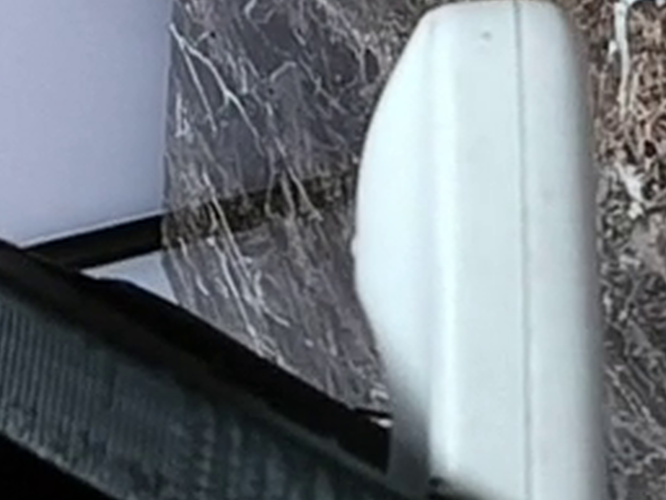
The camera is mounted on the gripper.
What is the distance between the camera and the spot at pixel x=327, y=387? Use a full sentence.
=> The spot at pixel x=327, y=387 sits 56.7 cm from the camera.
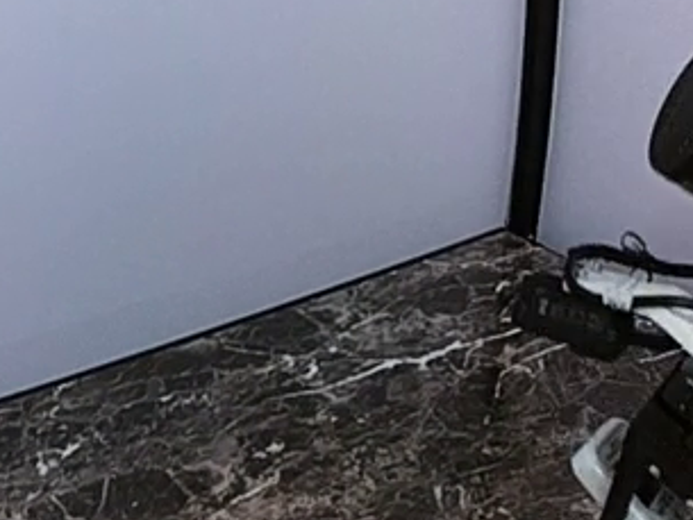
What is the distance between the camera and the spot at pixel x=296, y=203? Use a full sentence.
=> The spot at pixel x=296, y=203 sits 77.1 cm from the camera.
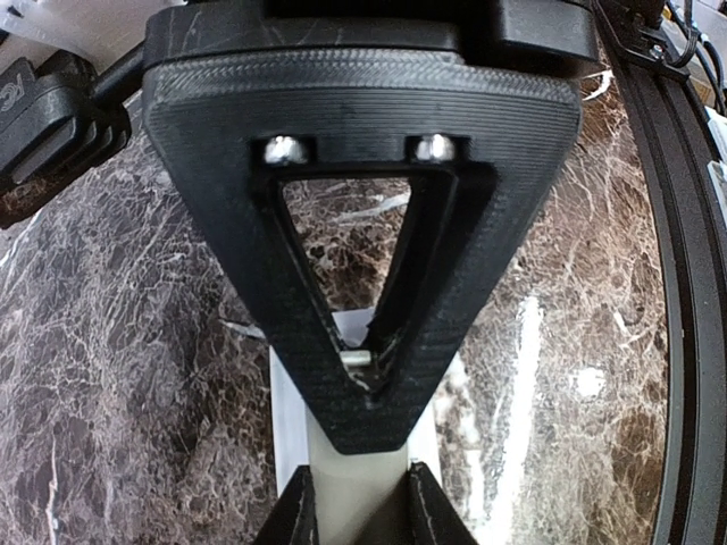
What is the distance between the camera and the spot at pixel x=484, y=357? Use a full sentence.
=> The spot at pixel x=484, y=357 sits 13.1 cm from the camera.
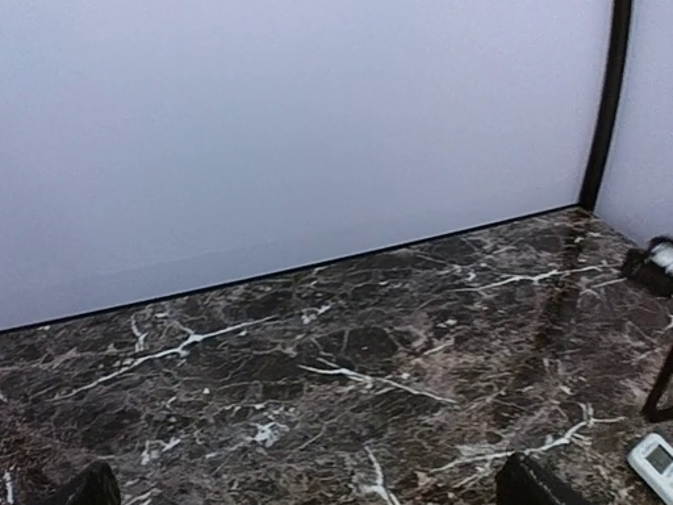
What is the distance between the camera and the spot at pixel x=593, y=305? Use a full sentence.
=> The spot at pixel x=593, y=305 sits 56.1 cm from the camera.
